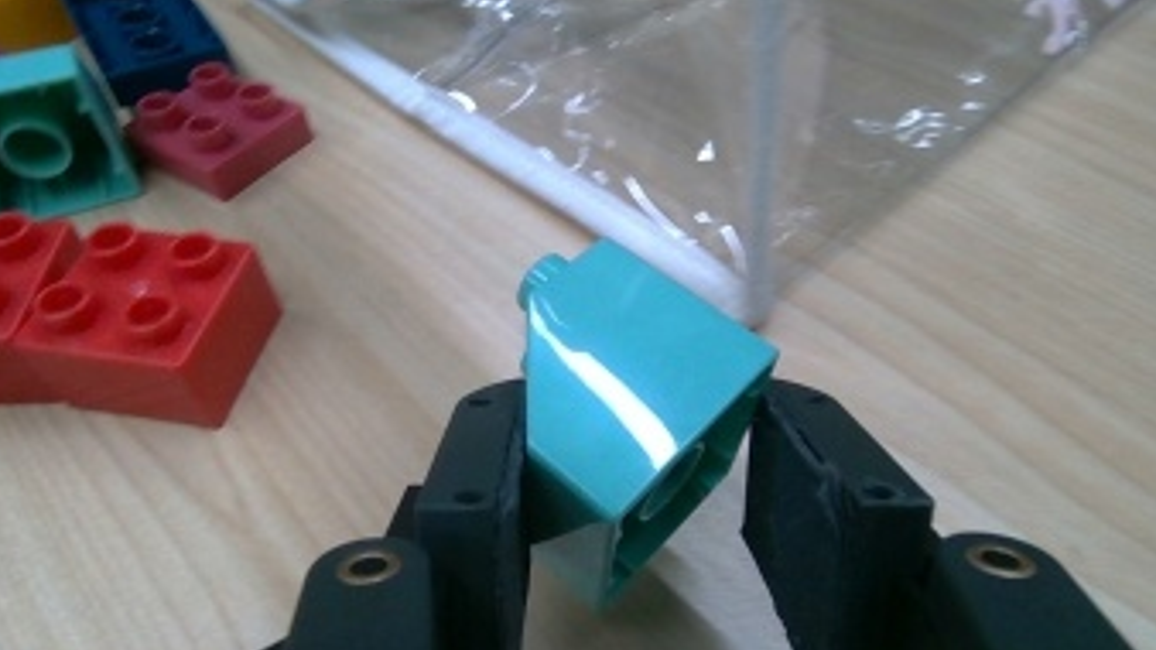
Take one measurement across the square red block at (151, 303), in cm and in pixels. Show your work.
Real span ≈ 3.5 cm
Opposite edges: (135, 412), (162, 232)
Span in pixels = √((162 - 135)² + (412 - 232)²) = 182 px
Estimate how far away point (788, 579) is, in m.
0.084
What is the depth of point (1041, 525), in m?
0.132
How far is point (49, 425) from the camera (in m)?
0.139
